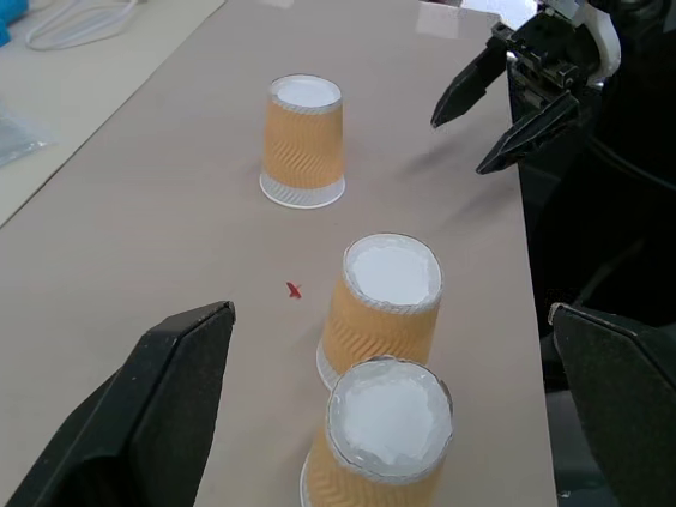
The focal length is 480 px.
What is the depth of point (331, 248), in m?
0.35
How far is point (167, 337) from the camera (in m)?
0.07
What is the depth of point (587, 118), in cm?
35.3
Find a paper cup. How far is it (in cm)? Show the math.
Pixel: (302, 162)
Edges: (302, 74), (302, 207)
Span in the image = 207 − 74 = 133 px
Real span ≈ 10.0 cm
Depth = focal length × real span / span in the image = 480 × 10.0 / 133 = 36.1 cm
